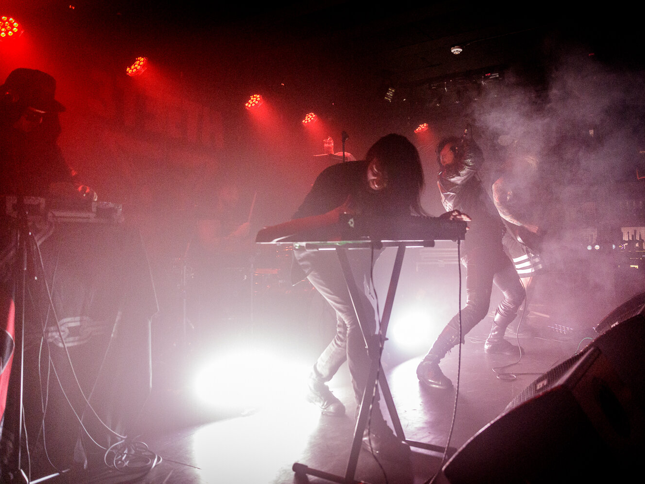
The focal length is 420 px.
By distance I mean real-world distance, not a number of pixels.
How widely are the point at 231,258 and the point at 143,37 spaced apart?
304 cm

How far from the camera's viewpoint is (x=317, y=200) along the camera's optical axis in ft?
8.12

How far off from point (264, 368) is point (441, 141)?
261 cm

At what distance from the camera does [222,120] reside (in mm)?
6688

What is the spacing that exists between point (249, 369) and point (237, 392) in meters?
0.69

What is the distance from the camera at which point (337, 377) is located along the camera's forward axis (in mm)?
3744

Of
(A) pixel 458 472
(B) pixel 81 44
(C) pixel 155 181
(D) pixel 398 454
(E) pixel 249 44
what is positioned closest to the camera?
(A) pixel 458 472

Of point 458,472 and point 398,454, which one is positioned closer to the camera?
point 458,472

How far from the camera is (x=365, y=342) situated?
2.19 meters

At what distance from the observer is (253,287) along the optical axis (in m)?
5.20

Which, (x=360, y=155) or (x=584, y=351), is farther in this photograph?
(x=360, y=155)

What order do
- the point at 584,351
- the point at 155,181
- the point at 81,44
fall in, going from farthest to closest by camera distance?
the point at 155,181 → the point at 81,44 → the point at 584,351

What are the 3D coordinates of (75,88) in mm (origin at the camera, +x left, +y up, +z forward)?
(2691, 1671, 4549)

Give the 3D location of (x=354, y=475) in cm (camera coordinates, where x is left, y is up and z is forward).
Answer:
(-15, -106, 192)

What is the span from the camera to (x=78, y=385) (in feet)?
6.67

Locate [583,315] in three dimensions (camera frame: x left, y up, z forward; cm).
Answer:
(-355, -100, 577)

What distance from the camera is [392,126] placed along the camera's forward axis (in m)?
9.01

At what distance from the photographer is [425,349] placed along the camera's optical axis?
15.8ft

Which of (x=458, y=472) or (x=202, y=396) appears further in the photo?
(x=202, y=396)

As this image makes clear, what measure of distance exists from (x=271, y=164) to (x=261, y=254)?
2.85 m

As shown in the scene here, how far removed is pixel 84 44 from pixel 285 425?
15.2 ft

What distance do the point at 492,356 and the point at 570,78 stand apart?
545 centimetres

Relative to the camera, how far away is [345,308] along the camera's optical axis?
7.86ft
